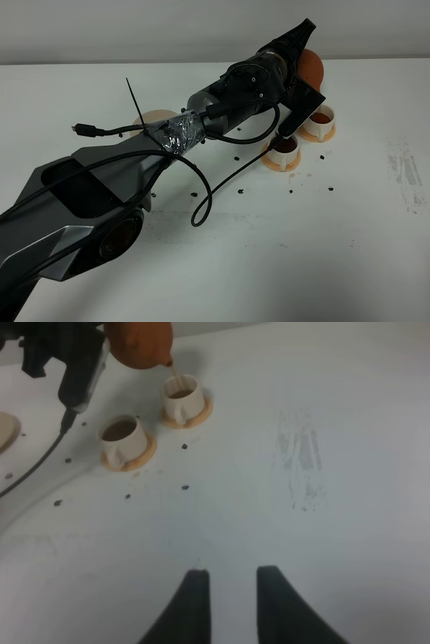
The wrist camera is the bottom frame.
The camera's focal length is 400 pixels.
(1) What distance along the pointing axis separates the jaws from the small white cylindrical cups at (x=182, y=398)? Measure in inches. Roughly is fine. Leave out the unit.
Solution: 17
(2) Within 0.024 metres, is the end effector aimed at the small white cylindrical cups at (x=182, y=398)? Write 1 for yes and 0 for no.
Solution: 0
